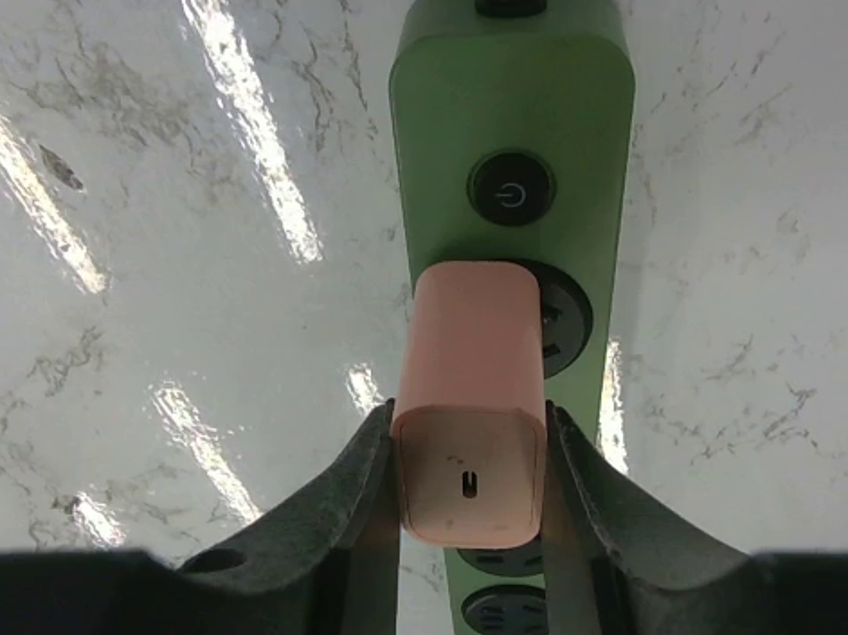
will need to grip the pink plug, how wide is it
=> 2.6cm wide.
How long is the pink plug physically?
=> Probably 5.7cm.
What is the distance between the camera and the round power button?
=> It's 13.9cm away.
